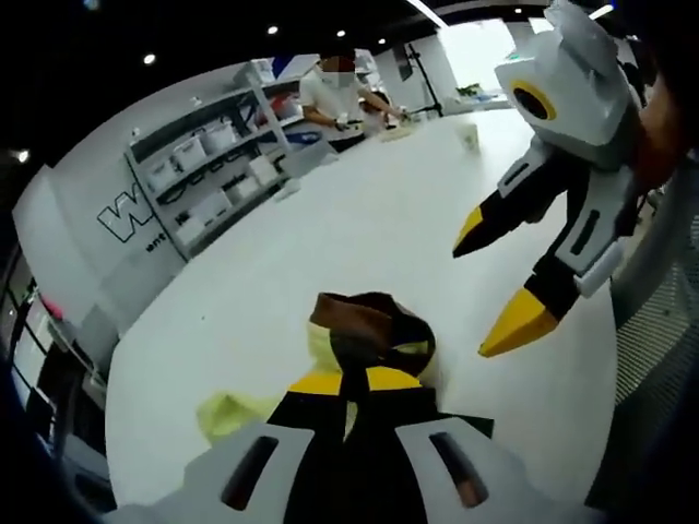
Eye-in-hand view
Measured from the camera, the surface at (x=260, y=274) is 43.2 centimetres away.
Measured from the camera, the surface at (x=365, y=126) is 169.5 centimetres away.
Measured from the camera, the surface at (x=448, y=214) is 34.6 centimetres away.
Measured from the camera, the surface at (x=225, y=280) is 49.0 centimetres away.
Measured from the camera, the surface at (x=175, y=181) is 143.2 centimetres away.
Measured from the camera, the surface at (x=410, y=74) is 139.1 centimetres away.
